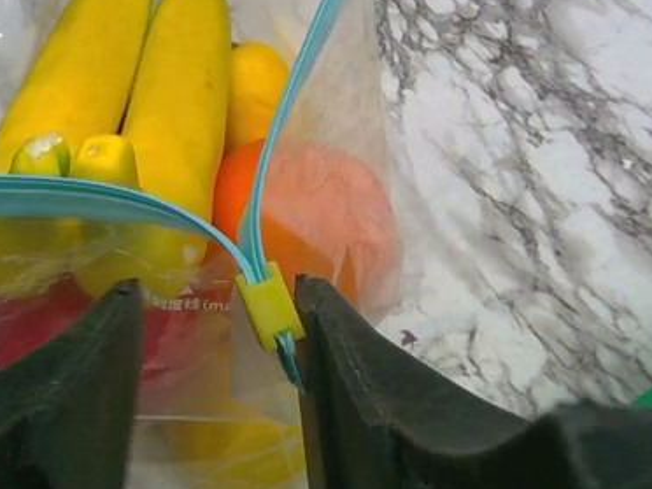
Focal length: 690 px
Guess how far the point at (9, 237) is from the lens. [centimeters] No need to be exact. Answer: 14 centimeters
Is the point at (106, 272) located more distant from the camera compared to the point at (421, 74)? Answer: no
Which one is farther, camera-wise: the point at (621, 298) or the point at (184, 463)? Answer: the point at (621, 298)
